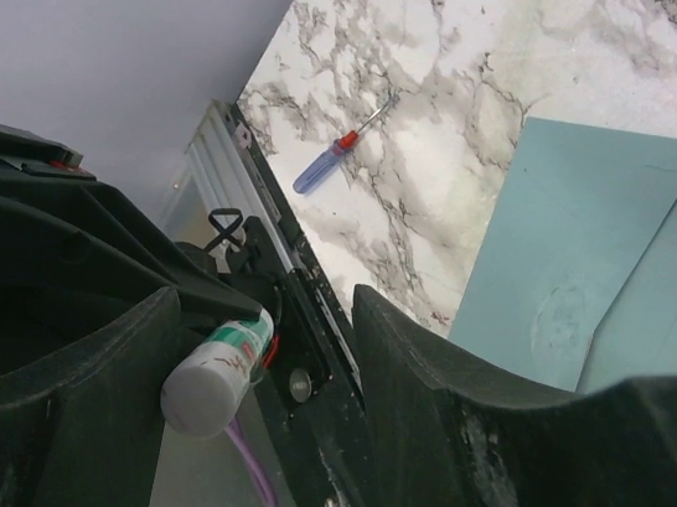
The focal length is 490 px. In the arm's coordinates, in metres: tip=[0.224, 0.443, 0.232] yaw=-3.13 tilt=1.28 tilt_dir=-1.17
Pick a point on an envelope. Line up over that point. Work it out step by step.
Envelope: pixel (568, 291)
Spot straight below the gripper: (264, 296)
Error right in the picture ≈ 0.001 m
Error up in the picture ≈ 0.012 m
Picture right, in the arm's axes = (cos(yaw), sin(yaw)) = (cos(-3.13), sin(-3.13)) = (-1.000, -0.012)
Picture up, in the arm's axes = (-sin(yaw), cos(yaw)) = (0.012, -1.000)
Move = error right · picture right + error up · picture up = 0.001 · (-1.000, -0.012) + 0.012 · (0.012, -1.000) = (-0.001, -0.012) m
New position = tip + move = (0.224, 0.443) + (-0.001, -0.012) = (0.223, 0.431) m
Length of the move = √((-0.001)² + (-0.012)²) = 0.012 m
Already lined up (within 0.02 m)? 0.012 < 0.02, so yes
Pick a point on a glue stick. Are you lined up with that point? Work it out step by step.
Glue stick: pixel (203, 391)
Spot straight below the gripper: (264, 296)
Error right in the picture ≈ 0.009 m, after correcting for the viewing angle (in raw pixels, the point is left of the landing spot)
Error up in the picture ≈ -0.025 m
Picture right, in the arm's axes = (cos(yaw), sin(yaw)) = (cos(-3.13), sin(-3.13)) = (-1.000, -0.012)
Picture up, in the arm's axes = (-sin(yaw), cos(yaw)) = (0.012, -1.000)
Move = error right · picture right + error up · picture up = 0.009 · (-1.000, -0.012) + (-0.025) · (0.012, -1.000) = (-0.009, 0.025) m
New position = tip + move = (0.224, 0.443) + (-0.009, 0.025) = (0.215, 0.468) m
Length of the move = √((-0.009)² + 0.025²) = 0.027 m
Lined up (within 0.02 m)? 0.027 ≥ 0.02, so no
